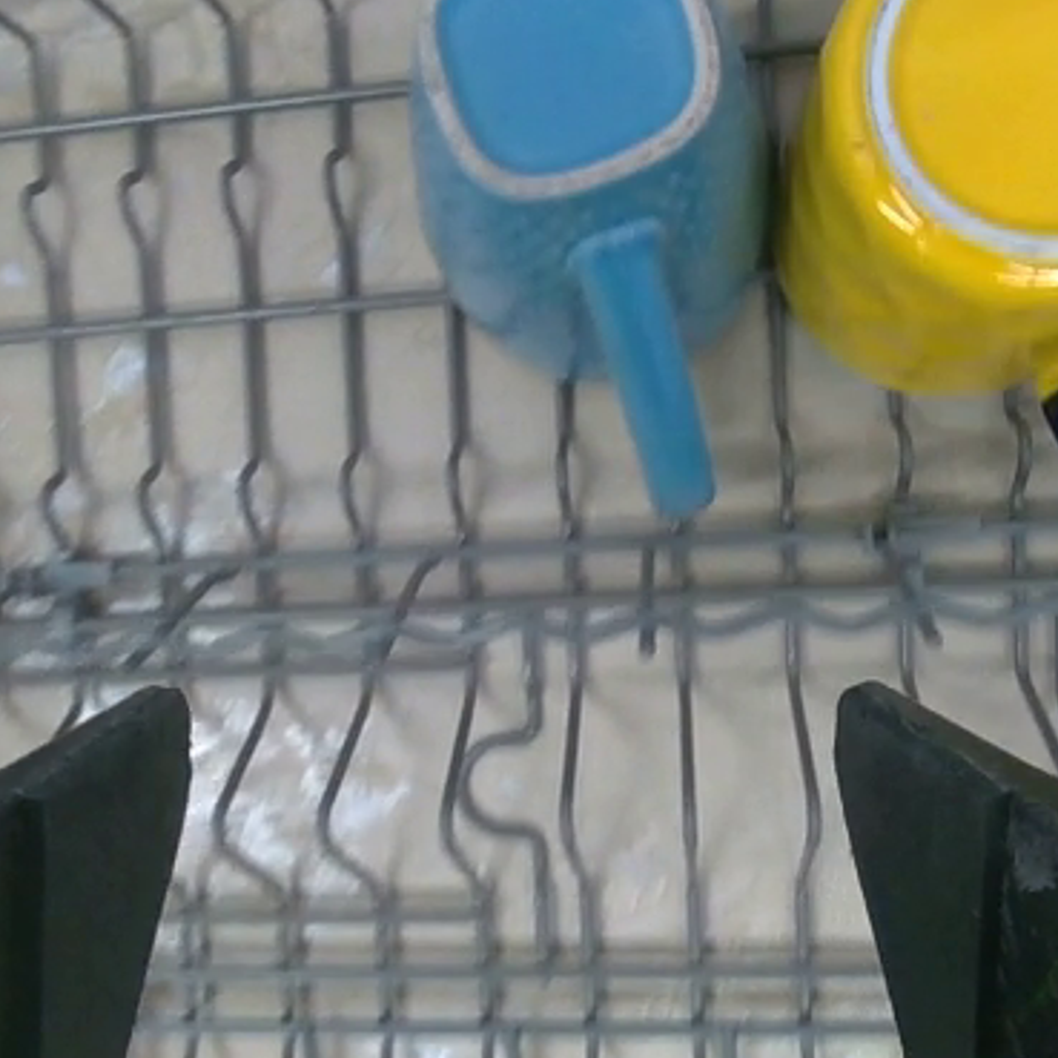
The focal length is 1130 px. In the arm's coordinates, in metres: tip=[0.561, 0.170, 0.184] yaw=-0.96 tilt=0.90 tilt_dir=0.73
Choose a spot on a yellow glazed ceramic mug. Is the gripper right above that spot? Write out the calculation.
Yellow glazed ceramic mug: at (1050, 101)
Where the gripper would land: (603, 647)
Offset right in the image ~ 0.088 m
Offset up in the image ~ 0.102 m
Image right, in the arm's axes = (cos(yaw), sin(yaw)) = (cos(-0.96), sin(-0.96)) = (0.574, -0.819)
Image up, in the arm's axes = (-sin(yaw), cos(yaw)) = (0.819, 0.574)
Move = offset right * image right + offset up * image up = 0.088 * (0.574, -0.819) + 0.102 * (0.819, 0.574) = (0.134, -0.014) m
New position = tip + move = (0.561, 0.170) + (0.134, -0.014) = (0.695, 0.156) m
Distance to move = sqrt(0.134**2 + (-0.014)**2) = 0.135 m
Lined up (within 0.02 m)? 0.135 >= 0.02, so no
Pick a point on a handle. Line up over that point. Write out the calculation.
Handle: at (617, 265)
Where the gripper would land: (603, 647)
Offset right in the image ~ 0.011 m
Offset up in the image ~ 0.075 m
Image right, in the arm's axes = (cos(yaw), sin(yaw)) = (cos(-0.96), sin(-0.96)) = (0.574, -0.819)
Image up, in the arm's axes = (-sin(yaw), cos(yaw)) = (0.819, 0.574)
Move = offset right * image right + offset up * image up = 0.011 * (0.574, -0.819) + 0.075 * (0.819, 0.574) = (0.068, 0.034) m
New position = tip + move = (0.561, 0.170) + (0.068, 0.034) = (0.629, 0.204) m
Distance to move = sqrt(0.068**2 + 0.034**2) = 0.076 m
Lined up already (within 0.02 m)? 0.076 >= 0.02, so no
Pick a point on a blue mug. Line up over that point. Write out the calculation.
Blue mug: at (586, 127)
Where the gripper would land: (603, 647)
Offset right in the image ~ 0.007 m
Offset up in the image ~ 0.095 m
Image right, in the arm's axes = (cos(yaw), sin(yaw)) = (cos(-0.96), sin(-0.96)) = (0.574, -0.819)
Image up, in the arm's axes = (-sin(yaw), cos(yaw)) = (0.819, 0.574)
Move = offset right * image right + offset up * image up = 0.007 * (0.574, -0.819) + 0.095 * (0.819, 0.574) = (0.082, 0.049) m
New position = tip + move = (0.561, 0.170) + (0.082, 0.049) = (0.643, 0.219) m
Distance to move = sqrt(0.082**2 + 0.049**2) = 0.096 m
Lined up already (within 0.02 m)? 0.096 >= 0.02, so no
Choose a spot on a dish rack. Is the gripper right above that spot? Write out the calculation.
Dish rack: at (322, 973)
Where the gripper would land: (603, 647)
Offset right in the image ~ -0.080 m
Offset up in the image ~ -0.093 m
Image right, in the arm's axes = (cos(yaw), sin(yaw)) = (cos(-0.96), sin(-0.96)) = (0.574, -0.819)
Image up, in the arm's axes = (-sin(yaw), cos(yaw)) = (0.819, 0.574)
Move = offset right * image right + offset up * image up = -0.080 * (0.574, -0.819) + (-0.093) * (0.819, 0.574) = (-0.122, 0.012) m
New position = tip + move = (0.561, 0.170) + (-0.122, 0.012) = (0.439, 0.182) m
Distance to move = sqrt((-0.122)**2 + 0.012**2) = 0.123 m
Lined up (within 0.02 m)? 0.123 >= 0.02, so no
